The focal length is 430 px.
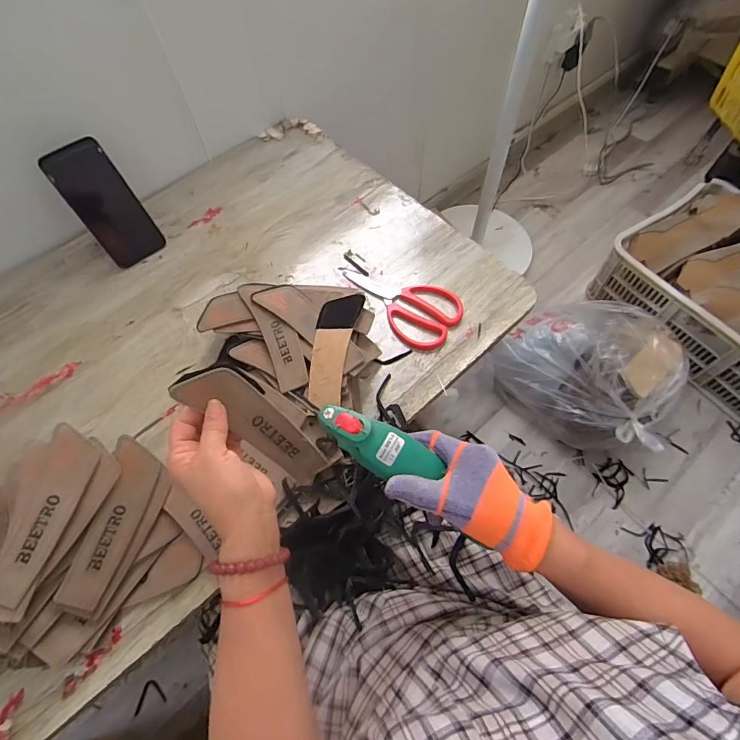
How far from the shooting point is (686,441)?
3.577ft

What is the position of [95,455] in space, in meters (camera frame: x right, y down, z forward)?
(-0.287, 0.089, 0.448)

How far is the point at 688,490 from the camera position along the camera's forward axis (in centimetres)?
101.3

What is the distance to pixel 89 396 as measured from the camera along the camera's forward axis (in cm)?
57.6

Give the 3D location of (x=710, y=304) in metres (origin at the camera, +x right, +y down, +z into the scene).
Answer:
(0.840, -0.163, 1.057)

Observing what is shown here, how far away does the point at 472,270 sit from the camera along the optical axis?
65.7cm

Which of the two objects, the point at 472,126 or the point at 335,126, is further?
the point at 472,126

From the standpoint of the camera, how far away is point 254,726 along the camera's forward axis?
0.314 meters

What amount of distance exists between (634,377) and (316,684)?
0.803 metres

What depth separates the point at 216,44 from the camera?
27.09 inches

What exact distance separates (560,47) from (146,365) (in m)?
1.524

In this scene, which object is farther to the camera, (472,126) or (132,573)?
(472,126)

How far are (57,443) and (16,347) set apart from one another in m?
0.285

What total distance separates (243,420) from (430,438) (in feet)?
0.568

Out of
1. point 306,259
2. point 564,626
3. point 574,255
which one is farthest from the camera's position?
point 574,255

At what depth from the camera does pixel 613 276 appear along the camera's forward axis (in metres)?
1.182

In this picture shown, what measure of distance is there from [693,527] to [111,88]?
1389mm

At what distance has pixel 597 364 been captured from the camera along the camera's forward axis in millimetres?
897

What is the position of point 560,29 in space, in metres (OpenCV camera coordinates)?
(0.567, -1.016, 1.277)

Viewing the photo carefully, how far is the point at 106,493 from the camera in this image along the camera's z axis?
448 millimetres

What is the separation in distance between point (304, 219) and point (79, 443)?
46.8cm

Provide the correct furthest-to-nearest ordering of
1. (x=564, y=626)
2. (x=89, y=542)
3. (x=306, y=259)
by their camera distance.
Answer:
(x=306, y=259) → (x=89, y=542) → (x=564, y=626)
